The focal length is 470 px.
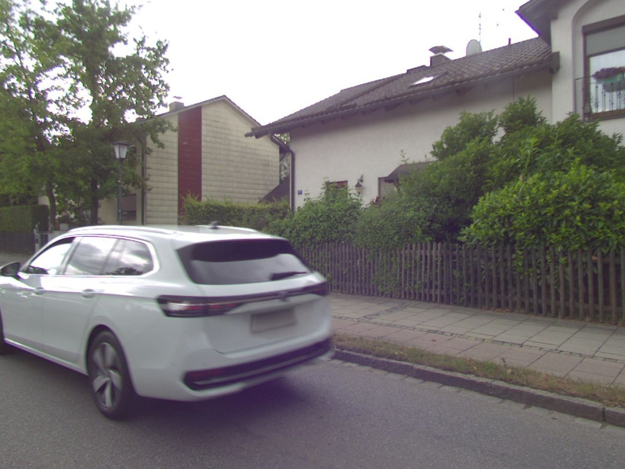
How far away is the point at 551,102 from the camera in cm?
1079

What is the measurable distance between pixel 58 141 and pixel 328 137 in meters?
15.6

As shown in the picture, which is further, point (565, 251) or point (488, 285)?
point (488, 285)

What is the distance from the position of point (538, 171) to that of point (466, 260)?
1.83 meters

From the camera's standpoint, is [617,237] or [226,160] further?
[226,160]

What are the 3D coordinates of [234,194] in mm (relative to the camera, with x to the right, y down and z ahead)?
(-4619, -2332, 27481)

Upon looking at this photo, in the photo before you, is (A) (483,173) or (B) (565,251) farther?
(A) (483,173)

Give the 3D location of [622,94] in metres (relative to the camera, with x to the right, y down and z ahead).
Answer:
(6.66, -2.92, 10.02)

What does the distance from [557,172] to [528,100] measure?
2.38 m

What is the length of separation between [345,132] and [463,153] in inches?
257

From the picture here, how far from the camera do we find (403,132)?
13.5 m

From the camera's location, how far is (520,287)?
23.5ft

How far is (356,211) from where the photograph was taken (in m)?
9.53

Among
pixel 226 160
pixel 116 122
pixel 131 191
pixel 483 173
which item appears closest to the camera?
pixel 483 173

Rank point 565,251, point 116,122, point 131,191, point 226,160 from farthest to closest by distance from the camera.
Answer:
point 226,160 > point 131,191 > point 116,122 > point 565,251

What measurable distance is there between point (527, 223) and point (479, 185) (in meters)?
1.50

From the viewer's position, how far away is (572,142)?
315 inches

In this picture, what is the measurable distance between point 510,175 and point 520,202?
801 millimetres

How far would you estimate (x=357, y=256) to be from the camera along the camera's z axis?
3.32m

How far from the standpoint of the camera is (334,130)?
15151 mm

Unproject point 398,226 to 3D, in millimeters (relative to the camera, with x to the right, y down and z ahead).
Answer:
(1558, -154, 8494)

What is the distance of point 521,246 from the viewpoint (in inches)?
288

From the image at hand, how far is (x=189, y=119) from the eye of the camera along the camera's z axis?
25.2 meters
